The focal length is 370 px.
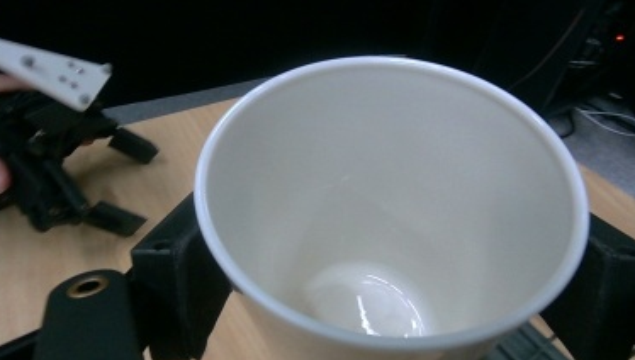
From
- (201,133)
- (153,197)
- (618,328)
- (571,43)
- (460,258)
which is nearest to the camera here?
(618,328)

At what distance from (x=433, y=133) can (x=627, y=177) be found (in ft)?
5.52

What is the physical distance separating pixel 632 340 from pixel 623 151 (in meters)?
1.84

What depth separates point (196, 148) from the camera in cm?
40.9

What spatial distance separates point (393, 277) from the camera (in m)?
0.15

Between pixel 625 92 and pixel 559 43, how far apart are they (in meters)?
0.60

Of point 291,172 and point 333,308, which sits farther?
point 333,308

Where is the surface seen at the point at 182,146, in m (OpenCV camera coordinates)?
(-0.146, -0.036, 0.409)

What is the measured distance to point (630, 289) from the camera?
0.06 metres

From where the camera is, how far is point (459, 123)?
95 mm

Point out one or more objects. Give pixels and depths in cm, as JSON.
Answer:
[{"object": "cup", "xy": [389, 211], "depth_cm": 13.5}]

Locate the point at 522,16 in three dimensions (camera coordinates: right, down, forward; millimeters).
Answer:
(724, -580, 1275)

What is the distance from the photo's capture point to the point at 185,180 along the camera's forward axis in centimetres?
37.3

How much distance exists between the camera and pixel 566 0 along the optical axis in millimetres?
1179

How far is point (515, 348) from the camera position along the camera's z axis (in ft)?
0.80

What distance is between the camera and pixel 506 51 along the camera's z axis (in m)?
1.37

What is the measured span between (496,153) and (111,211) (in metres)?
0.29

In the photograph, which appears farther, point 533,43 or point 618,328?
point 533,43
